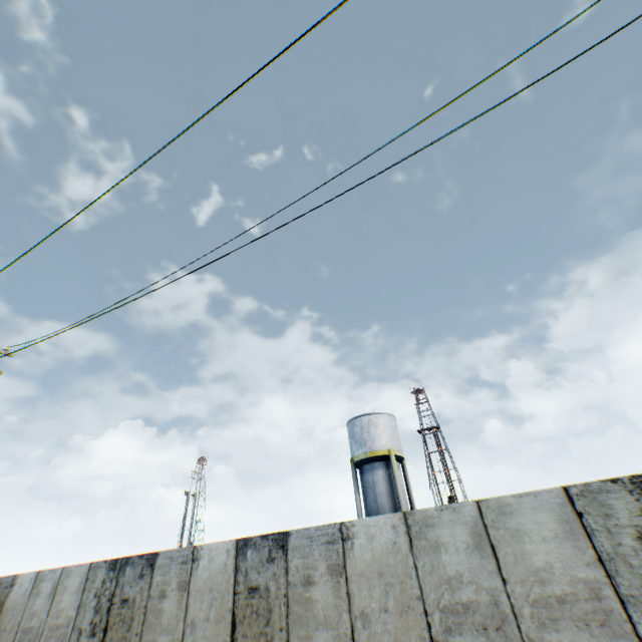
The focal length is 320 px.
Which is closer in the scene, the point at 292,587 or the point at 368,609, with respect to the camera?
the point at 368,609

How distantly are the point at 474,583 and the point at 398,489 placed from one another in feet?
63.6

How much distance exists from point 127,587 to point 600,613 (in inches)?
358

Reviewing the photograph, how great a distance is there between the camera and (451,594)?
468 centimetres

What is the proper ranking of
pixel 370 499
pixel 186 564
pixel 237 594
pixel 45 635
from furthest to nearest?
pixel 370 499
pixel 45 635
pixel 186 564
pixel 237 594

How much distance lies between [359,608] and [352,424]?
69.4ft

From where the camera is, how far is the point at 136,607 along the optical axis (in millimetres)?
7117

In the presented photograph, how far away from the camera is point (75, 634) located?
755 centimetres

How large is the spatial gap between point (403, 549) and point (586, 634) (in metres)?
2.31

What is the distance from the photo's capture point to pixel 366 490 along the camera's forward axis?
23219 millimetres

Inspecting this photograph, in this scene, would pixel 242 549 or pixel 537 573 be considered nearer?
pixel 537 573

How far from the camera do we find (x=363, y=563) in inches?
214

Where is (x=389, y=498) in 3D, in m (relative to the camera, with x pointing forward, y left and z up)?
(22.23, -4.76, -12.26)

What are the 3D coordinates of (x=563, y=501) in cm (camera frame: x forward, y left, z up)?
(461, -348, -258)

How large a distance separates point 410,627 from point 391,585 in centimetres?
52

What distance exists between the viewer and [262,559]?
630 centimetres

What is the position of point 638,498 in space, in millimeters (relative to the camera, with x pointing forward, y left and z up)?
(4262, -4215, -2351)

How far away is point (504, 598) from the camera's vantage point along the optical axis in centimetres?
440

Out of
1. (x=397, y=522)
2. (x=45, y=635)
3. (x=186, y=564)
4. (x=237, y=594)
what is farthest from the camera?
(x=45, y=635)

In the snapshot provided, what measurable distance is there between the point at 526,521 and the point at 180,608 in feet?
22.6

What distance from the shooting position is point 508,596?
14.4ft

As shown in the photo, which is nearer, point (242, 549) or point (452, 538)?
point (452, 538)

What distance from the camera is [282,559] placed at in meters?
6.11
